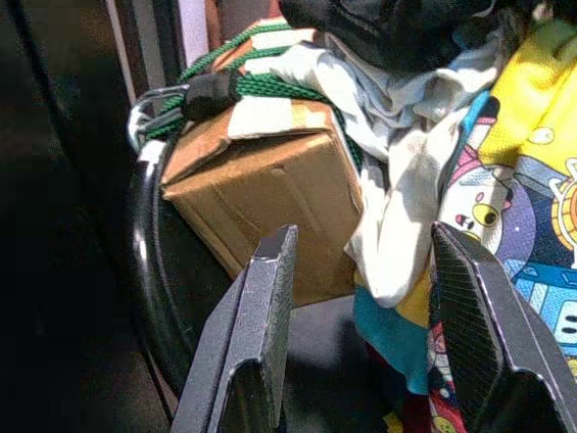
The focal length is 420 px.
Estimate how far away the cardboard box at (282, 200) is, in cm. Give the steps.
True size ≈ 12.0 cm
Endpoints: (163, 188), (361, 208)
Apparent size = √((361 − 163)² + (208 − 188)²) = 199 px
Distance = focal length × true size ÷ apparent size = 420 × 12.0 ÷ 199 = 25.3 cm
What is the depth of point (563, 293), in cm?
18.3
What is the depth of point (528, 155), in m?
0.187
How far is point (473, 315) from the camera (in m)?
0.080
